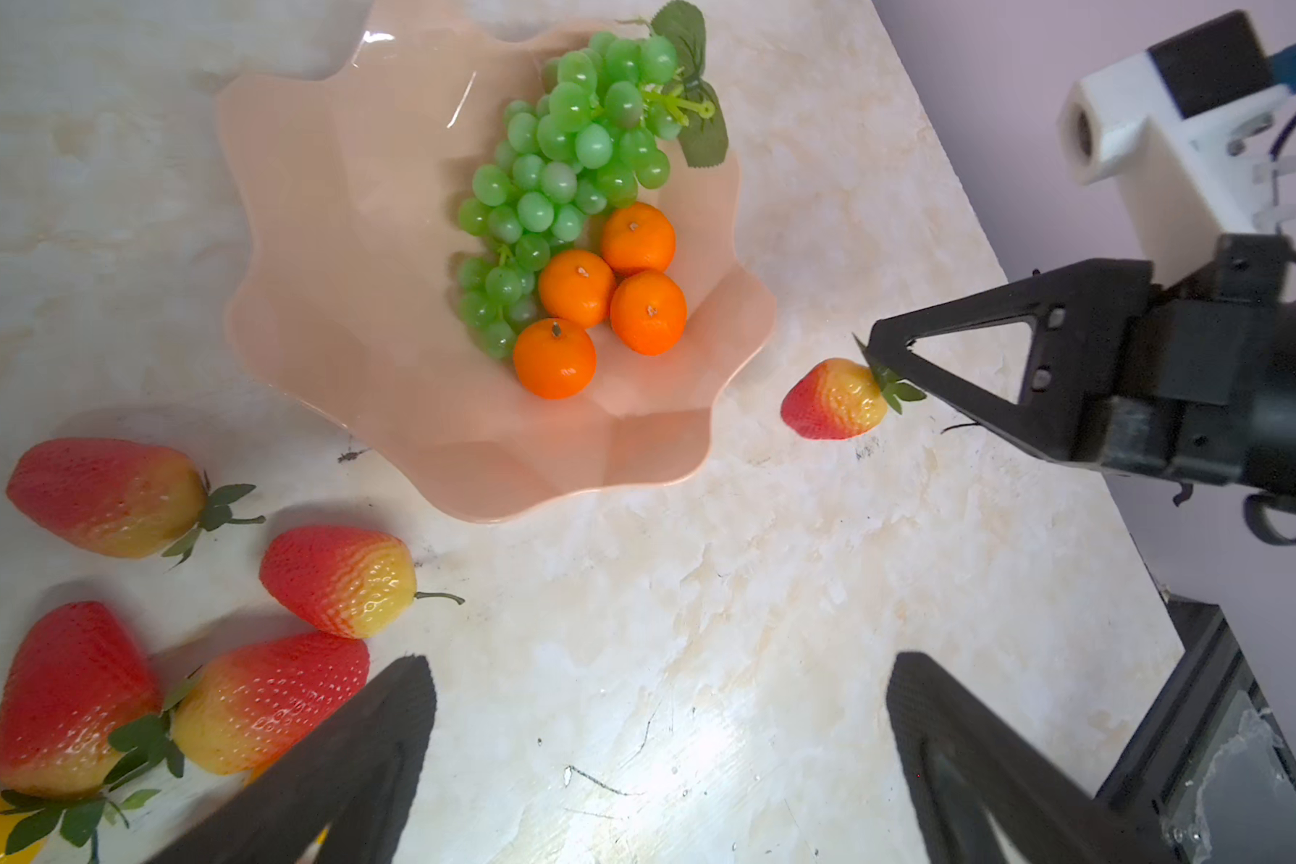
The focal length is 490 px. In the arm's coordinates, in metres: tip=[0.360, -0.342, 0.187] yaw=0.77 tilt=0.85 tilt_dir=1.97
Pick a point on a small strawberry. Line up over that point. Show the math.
Small strawberry: at (116, 494)
Spot straight below the gripper: (527, 620)
Error right in the picture: about -0.153 m
Error up in the picture: about 0.047 m
Picture right, in the arm's axes = (cos(yaw), sin(yaw)) = (cos(0.77), sin(0.77)) = (0.718, 0.696)
Picture up, in the arm's axes = (-sin(yaw), cos(yaw)) = (-0.696, 0.718)
Move = error right * picture right + error up * picture up = -0.153 * (0.718, 0.696) + 0.047 * (-0.696, 0.718) = (-0.143, -0.073) m
New position = tip + move = (0.360, -0.342) + (-0.143, -0.073) = (0.217, -0.415) m
Distance to move = sqrt((-0.143)^2 + (-0.073)^2) = 0.161 m
Lined up before the move (within 0.02 m)? 0.161 >= 0.02, so no
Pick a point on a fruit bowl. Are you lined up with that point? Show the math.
Fruit bowl: at (357, 153)
Spot straight below the gripper: (527, 620)
Error right in the picture: about -0.099 m
Error up in the picture: about 0.201 m
Picture right, in the arm's axes = (cos(yaw), sin(yaw)) = (cos(0.77), sin(0.77)) = (0.718, 0.696)
Picture up, in the arm's axes = (-sin(yaw), cos(yaw)) = (-0.696, 0.718)
Move = error right * picture right + error up * picture up = -0.099 * (0.718, 0.696) + 0.201 * (-0.696, 0.718) = (-0.211, 0.075) m
New position = tip + move = (0.360, -0.342) + (-0.211, 0.075) = (0.149, -0.267) m
Distance to move = sqrt((-0.211)^2 + 0.075^2) = 0.224 m
Lined up (within 0.02 m)? 0.224 >= 0.02, so no
